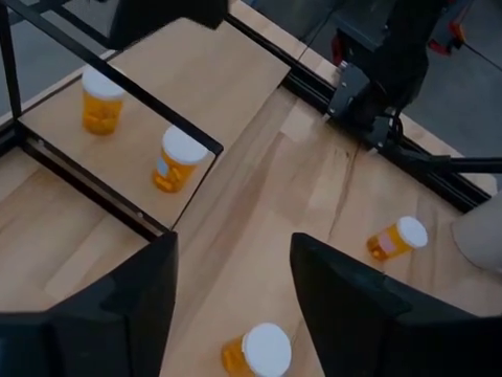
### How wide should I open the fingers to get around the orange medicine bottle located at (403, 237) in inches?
1.6

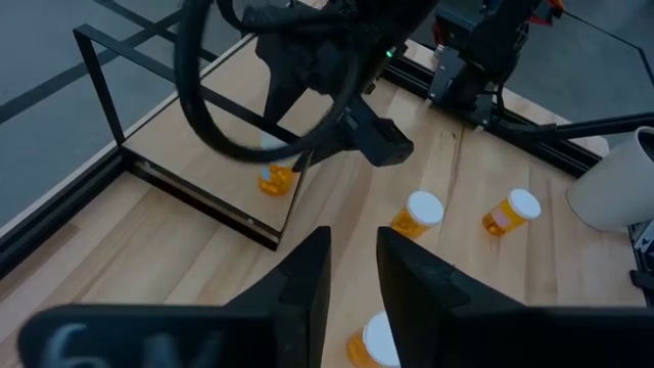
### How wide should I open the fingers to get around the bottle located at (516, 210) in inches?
1.5

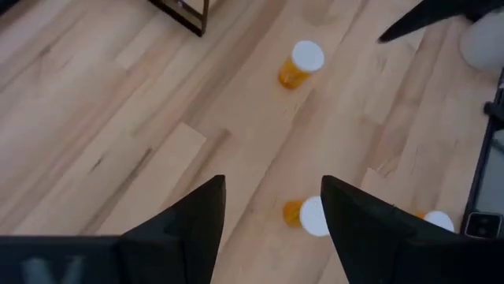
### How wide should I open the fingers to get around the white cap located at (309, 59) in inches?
1.8

